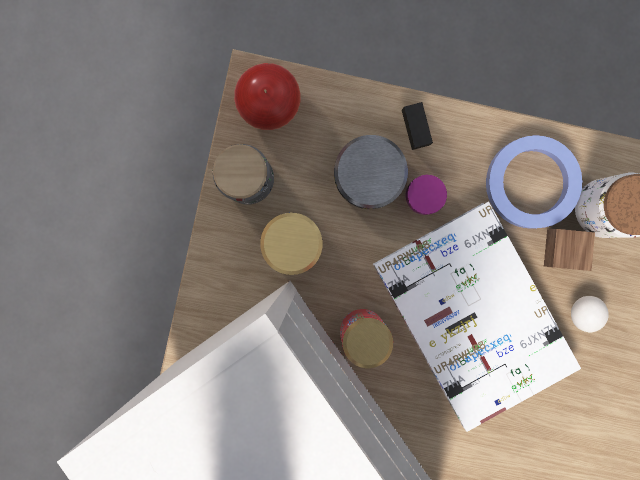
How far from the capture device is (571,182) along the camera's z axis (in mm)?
1082

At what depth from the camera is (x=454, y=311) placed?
3.511ft

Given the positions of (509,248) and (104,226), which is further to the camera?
(104,226)

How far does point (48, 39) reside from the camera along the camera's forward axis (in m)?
2.050

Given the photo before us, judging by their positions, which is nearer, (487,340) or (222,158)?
(222,158)

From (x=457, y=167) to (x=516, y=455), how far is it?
34.9 cm

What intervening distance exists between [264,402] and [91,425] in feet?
5.083

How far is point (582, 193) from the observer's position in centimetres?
108.3

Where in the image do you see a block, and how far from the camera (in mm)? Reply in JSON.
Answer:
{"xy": [417, 126], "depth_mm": 1076}

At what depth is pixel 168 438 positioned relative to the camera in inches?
23.76

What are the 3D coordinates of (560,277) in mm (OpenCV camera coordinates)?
(285, 44, 1106)

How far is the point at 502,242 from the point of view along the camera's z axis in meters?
1.070

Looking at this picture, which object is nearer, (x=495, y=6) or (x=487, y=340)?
(x=487, y=340)

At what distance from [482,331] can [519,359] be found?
0.053 meters

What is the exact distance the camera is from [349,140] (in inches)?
43.55

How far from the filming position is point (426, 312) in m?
1.070

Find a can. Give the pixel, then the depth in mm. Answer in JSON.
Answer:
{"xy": [370, 172], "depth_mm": 1071}

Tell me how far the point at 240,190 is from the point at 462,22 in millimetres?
1213

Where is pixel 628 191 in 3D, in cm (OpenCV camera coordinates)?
(32.6, -5.1, 98.5)
